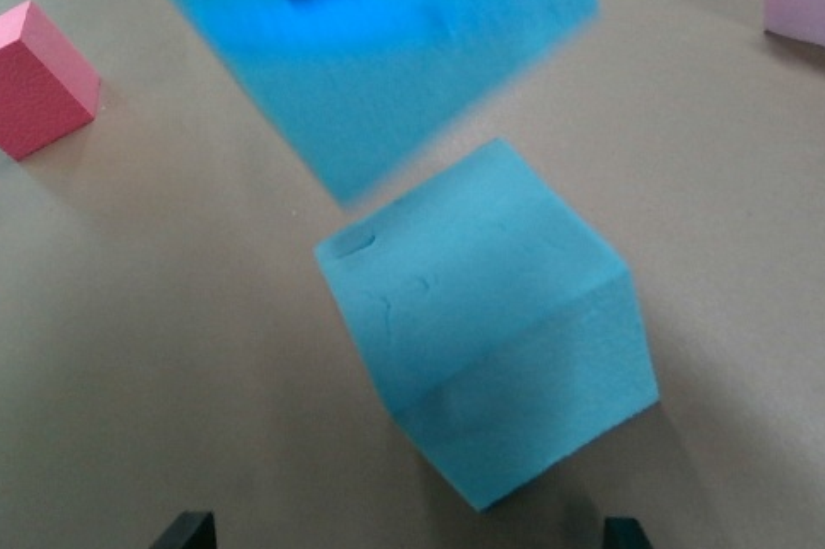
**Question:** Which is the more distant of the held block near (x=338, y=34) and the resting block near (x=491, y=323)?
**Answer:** resting block

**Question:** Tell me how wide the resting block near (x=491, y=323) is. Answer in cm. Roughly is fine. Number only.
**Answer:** 6

